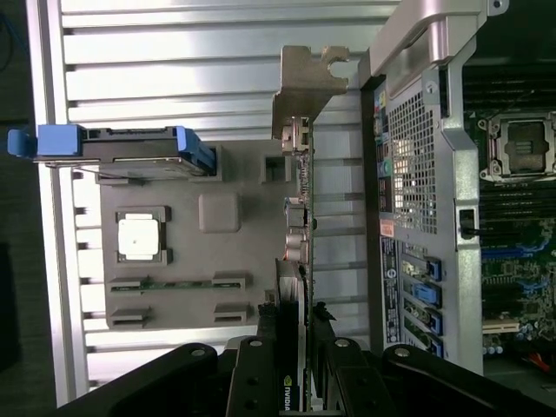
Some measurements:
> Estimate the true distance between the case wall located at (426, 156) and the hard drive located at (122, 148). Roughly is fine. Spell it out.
twenty-two centimetres
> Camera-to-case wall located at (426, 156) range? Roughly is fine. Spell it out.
twenty-six centimetres
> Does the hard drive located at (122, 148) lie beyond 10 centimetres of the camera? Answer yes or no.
yes
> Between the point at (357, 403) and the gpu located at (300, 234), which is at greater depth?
the gpu located at (300, 234)
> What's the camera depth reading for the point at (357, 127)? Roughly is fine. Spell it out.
thirty-nine centimetres
